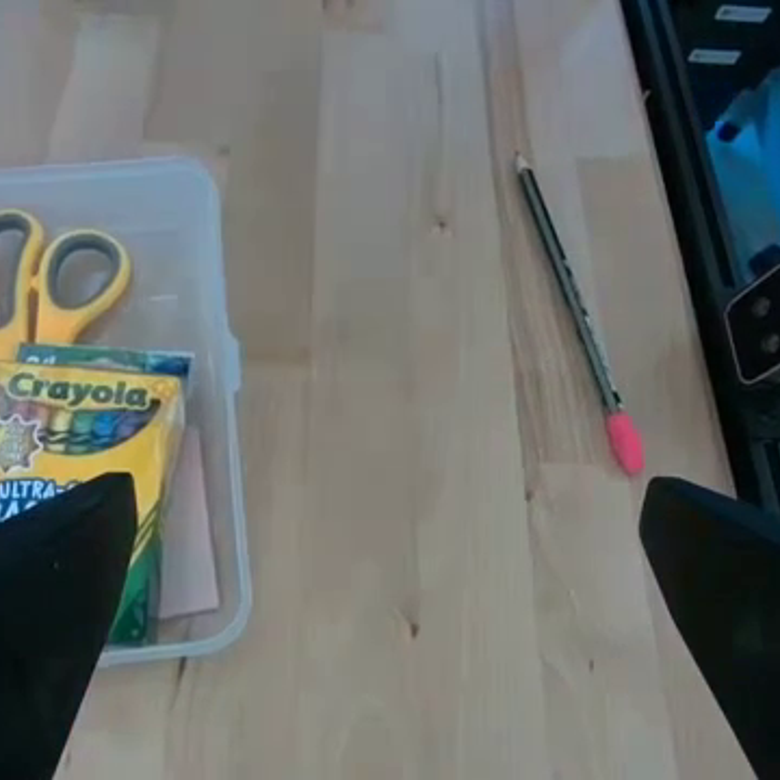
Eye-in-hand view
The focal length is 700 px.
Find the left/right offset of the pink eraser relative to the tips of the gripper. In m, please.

right: 0.123

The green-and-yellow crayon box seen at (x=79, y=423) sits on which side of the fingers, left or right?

left

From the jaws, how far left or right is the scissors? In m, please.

left: 0.125

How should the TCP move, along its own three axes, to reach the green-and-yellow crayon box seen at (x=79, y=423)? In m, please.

left: 0.100; down: 0.041; forward: 0.141

